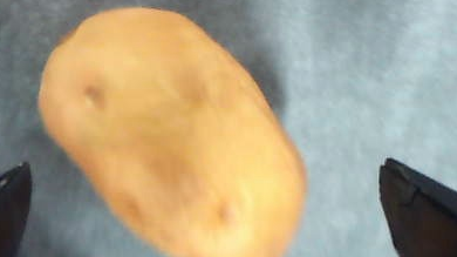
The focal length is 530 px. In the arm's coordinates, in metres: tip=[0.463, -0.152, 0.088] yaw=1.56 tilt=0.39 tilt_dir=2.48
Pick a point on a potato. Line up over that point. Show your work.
Potato: pixel (172, 132)
Spot straight below the gripper: (193, 165)
Error right in the picture ≈ -0.005 m
Error up in the picture ≈ 0.009 m
Picture right, in the arm's axes = (cos(yaw), sin(yaw)) = (cos(1.56), sin(1.56)) = (0.011, 1.000)
Picture up, in the arm's axes = (-sin(yaw), cos(yaw)) = (-1.000, 0.011)
Move = error right × picture right + error up × picture up = -0.005 × (0.011, 1.000) + 0.009 × (-1.000, 0.011) = (-0.009, -0.005) m
New position = tip + move = (0.463, -0.152) + (-0.009, -0.005) = (0.454, -0.157) m
Distance to move = √((-0.009)² + (-0.005)²) = 0.010 m
Already lined up (within 0.02 m)? 0.010 < 0.02, so yes
